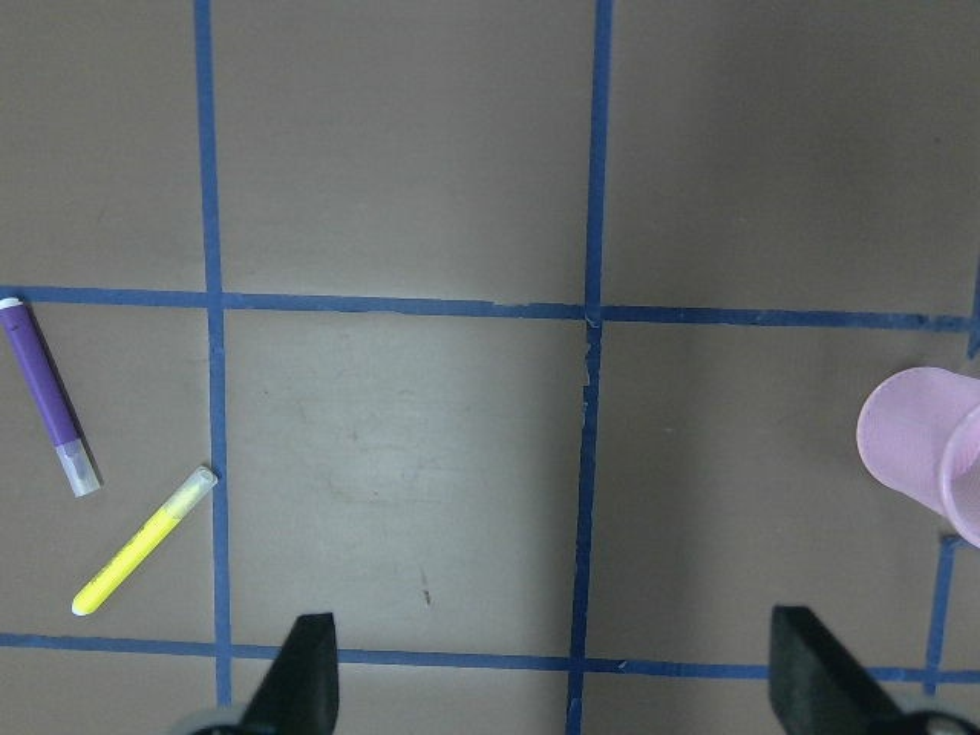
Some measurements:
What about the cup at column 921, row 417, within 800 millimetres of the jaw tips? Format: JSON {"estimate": true}
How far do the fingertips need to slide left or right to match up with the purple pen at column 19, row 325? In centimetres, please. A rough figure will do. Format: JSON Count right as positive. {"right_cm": -31}
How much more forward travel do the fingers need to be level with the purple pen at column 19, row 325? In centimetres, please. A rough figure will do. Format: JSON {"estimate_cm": 29}
